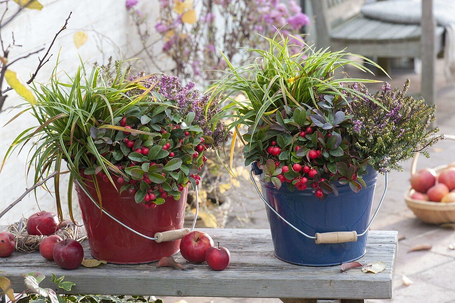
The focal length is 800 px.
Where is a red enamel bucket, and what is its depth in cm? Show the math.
Location: (132, 217)
Edge pixels: (81, 211), (180, 236)
Size in the image = √((180 - 81)² + (236 - 211)²) = 102 px
Real size ≈ 22.6 cm
Distance = focal length · real size / size in the image = 800 · 22.6 / 102 = 177.3 cm
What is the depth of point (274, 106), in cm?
172.9
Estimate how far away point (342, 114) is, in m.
1.66
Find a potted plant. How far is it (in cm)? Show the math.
Location: (319, 145)
Edge pixels: (288, 36), (351, 260)
Size in the image = √((351 - 288)² + (260 - 36)²) = 233 px
Real size ≈ 49.5 cm
Distance = focal length · real size / size in the image = 800 · 49.5 / 233 = 170.0 cm
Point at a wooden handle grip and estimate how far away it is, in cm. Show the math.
Location: (336, 236)
Edge pixels: (315, 238), (356, 236)
Size in the image = √((356 - 315)² + (238 - 236)²) = 41 px
Real size ≈ 8.7 cm
Distance = focal length · real size / size in the image = 800 · 8.7 / 41 = 169.8 cm
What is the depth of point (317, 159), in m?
1.67
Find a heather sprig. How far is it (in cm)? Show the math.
Location: (391, 126)
Edge pixels: (350, 104), (430, 145)
Size in the image = √((430 - 350)² + (145 - 104)²) = 90 px
Real size ≈ 18.7 cm
Distance = focal length · real size / size in the image = 800 · 18.7 / 90 = 166.2 cm
